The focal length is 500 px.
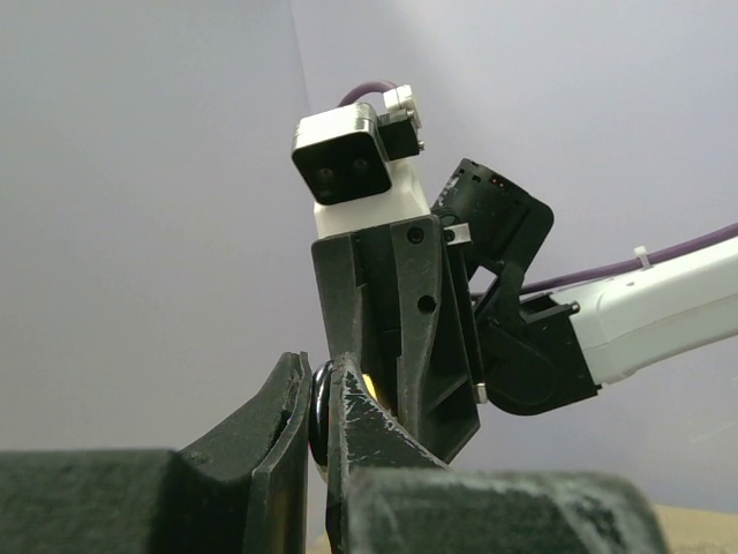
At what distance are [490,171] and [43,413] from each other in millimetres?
453

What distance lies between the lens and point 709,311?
28.6 cm

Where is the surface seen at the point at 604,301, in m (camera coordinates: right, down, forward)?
(0.136, 0.014, 0.290)

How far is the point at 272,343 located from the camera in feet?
2.412

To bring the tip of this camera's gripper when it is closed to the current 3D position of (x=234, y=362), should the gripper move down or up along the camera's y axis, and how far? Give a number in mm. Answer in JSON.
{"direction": "down", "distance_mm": 91}

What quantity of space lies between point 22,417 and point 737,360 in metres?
0.828

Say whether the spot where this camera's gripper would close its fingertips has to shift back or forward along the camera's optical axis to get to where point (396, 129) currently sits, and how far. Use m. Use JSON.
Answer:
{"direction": "forward", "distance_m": 0.079}

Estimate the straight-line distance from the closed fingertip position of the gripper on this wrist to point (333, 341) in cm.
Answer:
5.1

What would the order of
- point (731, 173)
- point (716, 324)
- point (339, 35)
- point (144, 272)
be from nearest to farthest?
point (716, 324), point (144, 272), point (731, 173), point (339, 35)

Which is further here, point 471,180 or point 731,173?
point 731,173

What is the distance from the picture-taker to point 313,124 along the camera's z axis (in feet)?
0.755

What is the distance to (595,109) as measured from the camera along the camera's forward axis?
2.188ft

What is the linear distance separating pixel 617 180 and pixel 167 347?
2.025 feet

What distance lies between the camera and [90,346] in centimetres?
49.7

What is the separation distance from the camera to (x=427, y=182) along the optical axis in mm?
799

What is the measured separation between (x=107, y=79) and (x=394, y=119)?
0.456m

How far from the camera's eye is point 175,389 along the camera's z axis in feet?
1.912

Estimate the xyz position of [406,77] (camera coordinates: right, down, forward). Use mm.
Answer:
(57, -312, 781)

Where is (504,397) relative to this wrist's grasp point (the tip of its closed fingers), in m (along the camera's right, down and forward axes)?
(0.093, 0.044, 0.146)

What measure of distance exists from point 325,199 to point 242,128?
0.540 meters

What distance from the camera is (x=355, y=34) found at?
80.4cm

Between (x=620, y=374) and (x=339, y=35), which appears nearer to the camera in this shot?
(x=620, y=374)

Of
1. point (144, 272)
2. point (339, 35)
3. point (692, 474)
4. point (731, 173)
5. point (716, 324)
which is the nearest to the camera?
point (716, 324)

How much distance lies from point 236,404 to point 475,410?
51.6 centimetres

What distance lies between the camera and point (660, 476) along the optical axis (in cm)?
73.4

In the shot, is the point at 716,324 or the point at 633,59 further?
the point at 633,59

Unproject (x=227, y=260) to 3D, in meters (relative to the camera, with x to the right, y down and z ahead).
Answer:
(-0.194, -0.023, 0.670)
